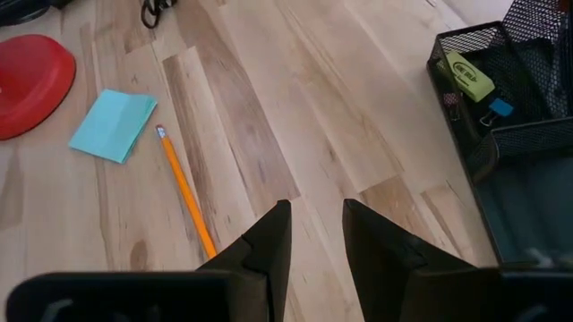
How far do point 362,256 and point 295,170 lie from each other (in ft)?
0.583

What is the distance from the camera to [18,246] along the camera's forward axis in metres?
0.281

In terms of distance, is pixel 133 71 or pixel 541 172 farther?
pixel 133 71

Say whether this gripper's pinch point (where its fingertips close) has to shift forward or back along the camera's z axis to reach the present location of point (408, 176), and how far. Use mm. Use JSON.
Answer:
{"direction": "forward", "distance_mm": 131}

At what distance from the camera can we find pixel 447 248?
0.700 feet

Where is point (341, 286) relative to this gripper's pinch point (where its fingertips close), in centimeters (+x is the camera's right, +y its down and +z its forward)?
(2.6, 7.5, 10.7)

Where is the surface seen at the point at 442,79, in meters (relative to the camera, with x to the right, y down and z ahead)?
(0.134, -0.073, 0.257)

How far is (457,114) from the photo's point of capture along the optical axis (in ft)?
0.787

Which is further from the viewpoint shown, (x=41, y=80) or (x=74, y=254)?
(x=41, y=80)

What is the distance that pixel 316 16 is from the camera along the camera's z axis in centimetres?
33.1

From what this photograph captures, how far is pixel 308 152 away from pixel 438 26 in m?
0.190

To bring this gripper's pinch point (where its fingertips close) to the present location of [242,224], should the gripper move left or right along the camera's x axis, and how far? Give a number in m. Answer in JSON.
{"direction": "left", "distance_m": 0.053}

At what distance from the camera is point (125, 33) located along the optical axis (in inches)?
15.04

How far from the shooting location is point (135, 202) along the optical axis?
277mm

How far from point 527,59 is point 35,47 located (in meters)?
0.532

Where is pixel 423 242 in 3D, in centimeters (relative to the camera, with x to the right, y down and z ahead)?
(3.2, 2.0, 7.1)

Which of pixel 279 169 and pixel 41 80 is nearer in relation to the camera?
pixel 279 169

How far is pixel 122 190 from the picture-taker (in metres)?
0.285

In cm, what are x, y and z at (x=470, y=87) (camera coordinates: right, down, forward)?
(15.4, -6.4, 24.9)

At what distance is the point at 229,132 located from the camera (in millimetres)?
290

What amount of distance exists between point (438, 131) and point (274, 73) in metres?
0.171

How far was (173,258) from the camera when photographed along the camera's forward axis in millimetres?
248

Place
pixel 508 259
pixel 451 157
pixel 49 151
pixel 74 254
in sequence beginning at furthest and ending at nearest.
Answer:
pixel 49 151 → pixel 74 254 → pixel 451 157 → pixel 508 259

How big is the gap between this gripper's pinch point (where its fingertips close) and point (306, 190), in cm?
14.2

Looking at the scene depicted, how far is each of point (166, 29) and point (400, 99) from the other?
302mm

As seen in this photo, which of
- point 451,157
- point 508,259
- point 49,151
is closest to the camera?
point 508,259

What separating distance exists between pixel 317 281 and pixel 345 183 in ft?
0.266
